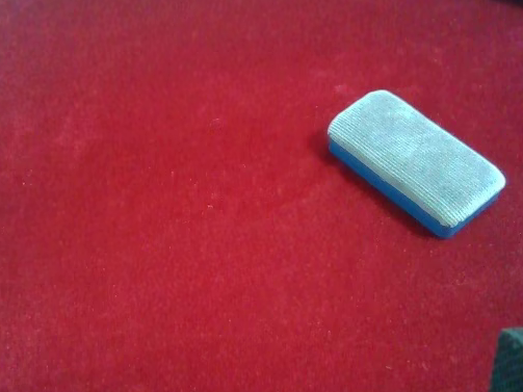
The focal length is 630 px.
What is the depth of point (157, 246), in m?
0.425
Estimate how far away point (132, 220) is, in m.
0.439
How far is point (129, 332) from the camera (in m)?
0.393
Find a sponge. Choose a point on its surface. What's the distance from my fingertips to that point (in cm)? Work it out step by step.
Where the fingertips would meet: pixel (229, 383), depth ~ 12.0 cm
Sponge: pixel (441, 182), depth ~ 39.7 cm
Ahead = object depth - fingertip depth = 39.7 - 12.0 = 27.7 cm
Right of the fingertips ~ 14.0 cm
Down from the fingertips ~ -6.1 cm
Distance = sqrt(ahead**2 + right**2 + down**2) = sqrt(27.7**2 + 14.0**2 + (-6.1)**2) = 31.6 cm
